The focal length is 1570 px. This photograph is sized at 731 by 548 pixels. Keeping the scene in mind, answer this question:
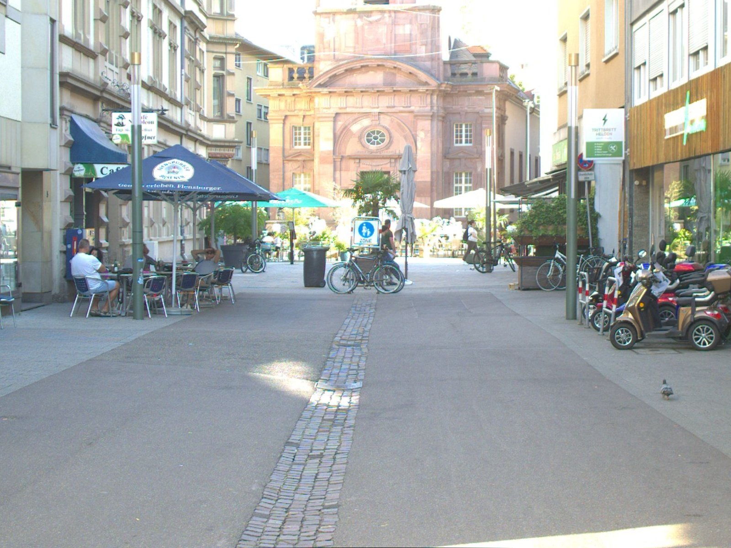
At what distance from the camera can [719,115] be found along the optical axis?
23395mm

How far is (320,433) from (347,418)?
1.19 metres

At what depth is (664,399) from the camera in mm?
14746

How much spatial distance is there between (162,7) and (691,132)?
20.9 metres

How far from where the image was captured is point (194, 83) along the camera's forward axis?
4980cm

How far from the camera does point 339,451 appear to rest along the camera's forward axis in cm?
1154

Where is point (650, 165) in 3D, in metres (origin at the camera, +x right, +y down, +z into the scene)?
(5.50, -2.08, 30.20)

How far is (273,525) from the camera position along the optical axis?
858 cm

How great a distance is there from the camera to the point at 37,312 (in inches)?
1076

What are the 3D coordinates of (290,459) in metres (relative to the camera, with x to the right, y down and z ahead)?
(-0.53, 1.30, 11.10)

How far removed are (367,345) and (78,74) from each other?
484 inches

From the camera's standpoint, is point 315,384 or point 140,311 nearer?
point 315,384

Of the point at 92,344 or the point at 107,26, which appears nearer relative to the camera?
the point at 92,344

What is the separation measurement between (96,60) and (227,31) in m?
24.2

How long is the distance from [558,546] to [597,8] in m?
32.8

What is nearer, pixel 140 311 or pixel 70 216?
pixel 140 311

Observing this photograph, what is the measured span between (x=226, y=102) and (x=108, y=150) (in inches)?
1006

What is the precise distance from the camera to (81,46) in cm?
3197

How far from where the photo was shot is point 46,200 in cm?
2992

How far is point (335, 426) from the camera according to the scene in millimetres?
13195

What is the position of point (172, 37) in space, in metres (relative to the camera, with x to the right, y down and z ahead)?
(-5.52, -6.70, 44.64)

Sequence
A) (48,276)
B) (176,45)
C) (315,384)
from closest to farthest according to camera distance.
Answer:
1. (315,384)
2. (48,276)
3. (176,45)

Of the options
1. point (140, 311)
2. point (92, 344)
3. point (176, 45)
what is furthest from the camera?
point (176, 45)
